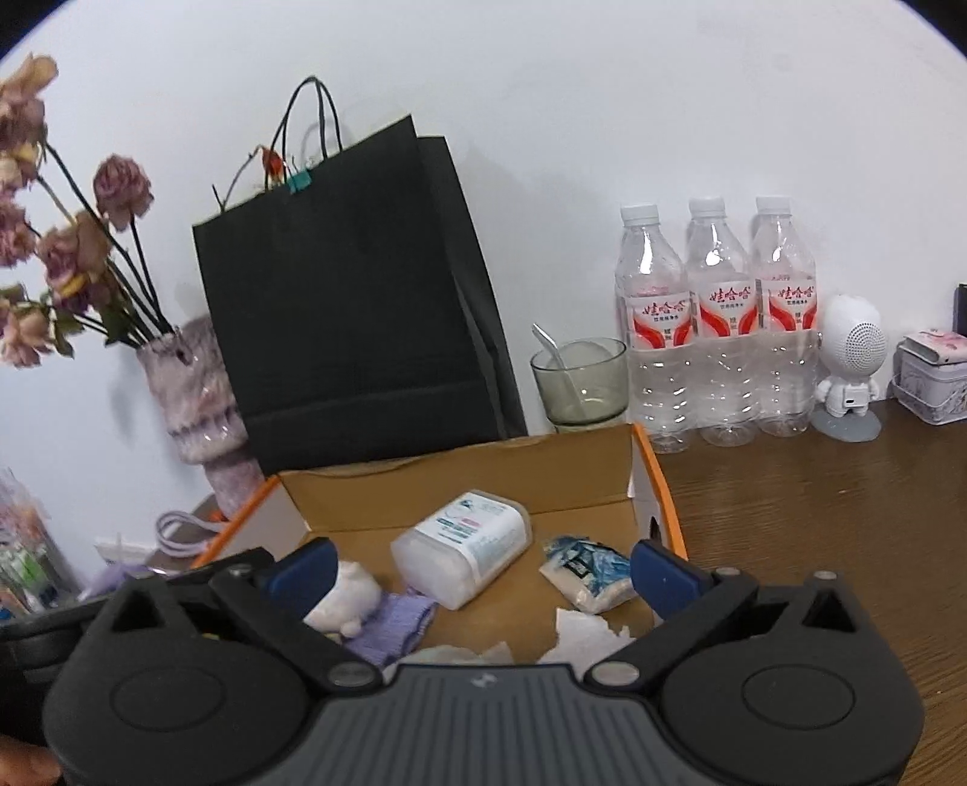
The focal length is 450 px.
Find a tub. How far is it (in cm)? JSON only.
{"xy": [463, 548], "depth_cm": 28.4}
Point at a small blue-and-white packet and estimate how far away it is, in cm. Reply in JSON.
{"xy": [590, 572], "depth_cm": 27.0}
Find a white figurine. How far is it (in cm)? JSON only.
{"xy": [850, 363], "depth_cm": 30.7}
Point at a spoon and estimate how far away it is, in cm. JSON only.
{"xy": [549, 344], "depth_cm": 42.3}
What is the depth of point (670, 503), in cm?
22.9
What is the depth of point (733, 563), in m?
0.263
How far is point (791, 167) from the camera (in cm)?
29.3
